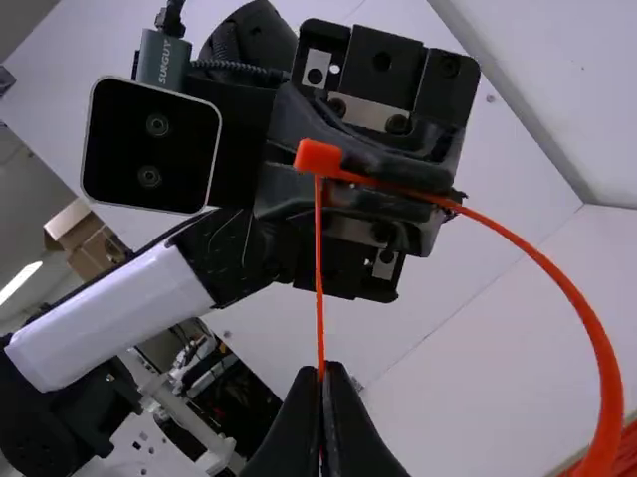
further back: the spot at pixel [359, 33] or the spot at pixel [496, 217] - The spot at pixel [496, 217].
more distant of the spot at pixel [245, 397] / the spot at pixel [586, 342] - The spot at pixel [245, 397].
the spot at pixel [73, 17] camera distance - 73 cm.
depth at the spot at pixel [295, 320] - 85 cm.
